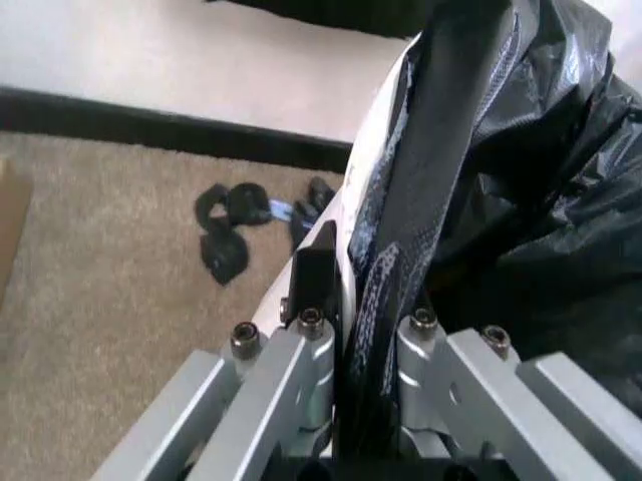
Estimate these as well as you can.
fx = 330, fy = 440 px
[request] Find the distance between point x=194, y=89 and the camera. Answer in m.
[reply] 0.426
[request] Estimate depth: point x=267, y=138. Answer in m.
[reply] 0.503
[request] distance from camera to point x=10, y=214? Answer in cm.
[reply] 35.0
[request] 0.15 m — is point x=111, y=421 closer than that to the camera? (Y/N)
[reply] N
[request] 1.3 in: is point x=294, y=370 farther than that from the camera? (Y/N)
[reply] Y
